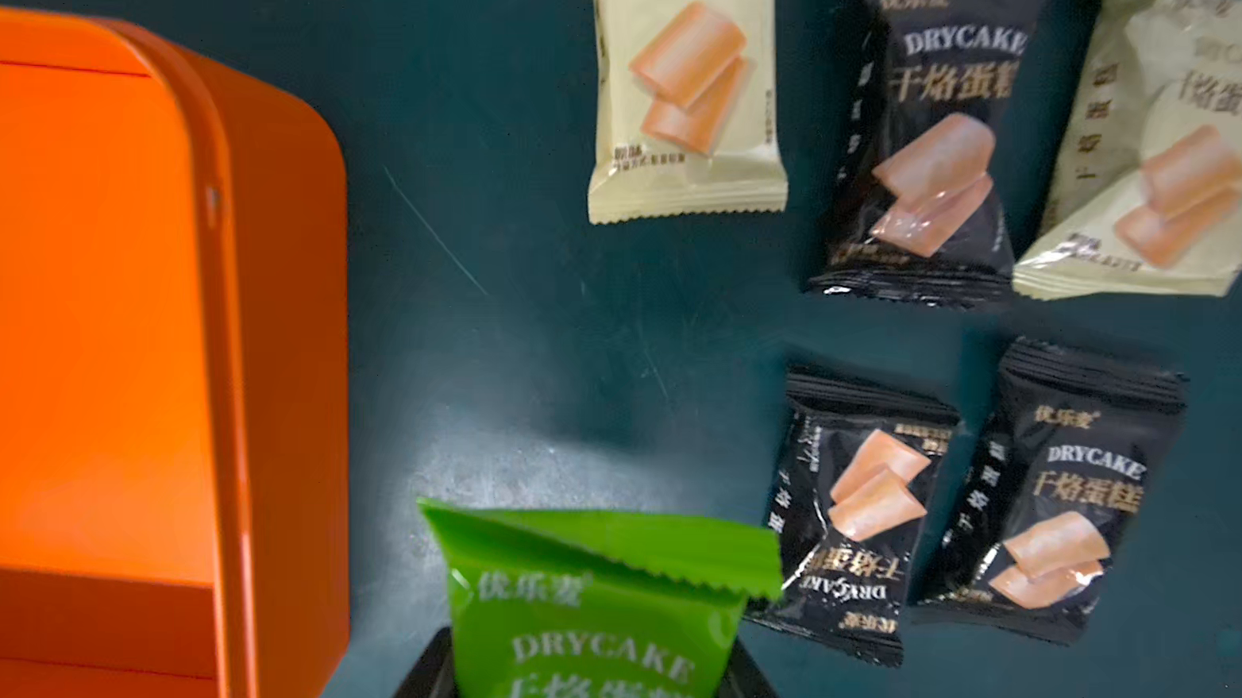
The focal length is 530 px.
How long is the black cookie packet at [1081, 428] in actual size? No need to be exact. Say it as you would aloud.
Three inches
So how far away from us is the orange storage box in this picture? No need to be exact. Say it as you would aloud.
Seven inches
